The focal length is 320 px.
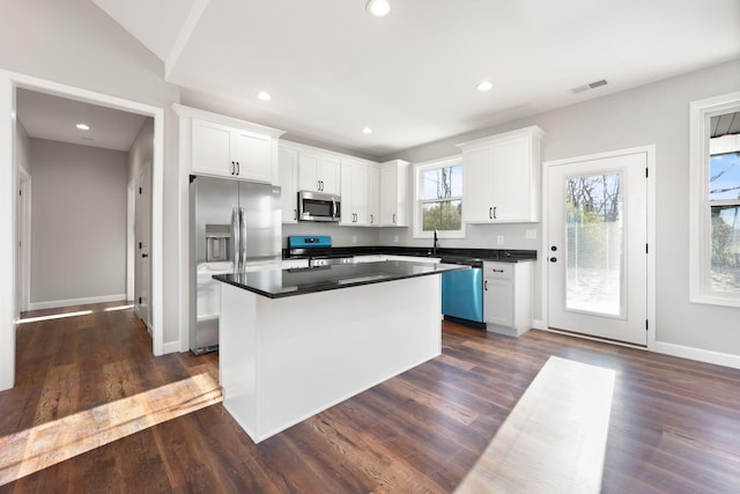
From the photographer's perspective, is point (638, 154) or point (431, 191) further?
point (431, 191)

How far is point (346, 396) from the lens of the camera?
90.4 inches

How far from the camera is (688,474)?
1569mm

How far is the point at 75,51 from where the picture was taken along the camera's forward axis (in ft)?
9.07

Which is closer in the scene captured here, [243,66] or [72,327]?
[243,66]

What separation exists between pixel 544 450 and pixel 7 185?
4.08 meters

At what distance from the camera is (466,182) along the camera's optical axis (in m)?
4.42

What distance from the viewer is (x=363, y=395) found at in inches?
92.7

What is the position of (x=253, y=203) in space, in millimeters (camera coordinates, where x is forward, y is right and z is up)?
(3547, -1279, 484)

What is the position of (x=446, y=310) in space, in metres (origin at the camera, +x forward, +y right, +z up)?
(4.40, 1.05, -0.87)

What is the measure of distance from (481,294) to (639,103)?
8.47ft

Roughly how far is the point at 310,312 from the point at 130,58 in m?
3.04

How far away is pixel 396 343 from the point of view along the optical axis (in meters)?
2.68

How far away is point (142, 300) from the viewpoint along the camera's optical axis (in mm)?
4422

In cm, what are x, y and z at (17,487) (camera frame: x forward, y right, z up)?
(147, -161, -110)

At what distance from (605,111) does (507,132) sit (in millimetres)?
1000

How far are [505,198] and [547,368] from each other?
209cm

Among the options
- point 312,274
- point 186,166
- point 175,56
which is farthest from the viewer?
point 186,166

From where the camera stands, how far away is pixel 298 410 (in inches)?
79.4

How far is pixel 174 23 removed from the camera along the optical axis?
2621 millimetres

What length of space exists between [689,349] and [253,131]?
16.6 ft

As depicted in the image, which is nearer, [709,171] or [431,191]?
[709,171]

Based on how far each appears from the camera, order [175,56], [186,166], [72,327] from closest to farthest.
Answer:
[175,56], [186,166], [72,327]
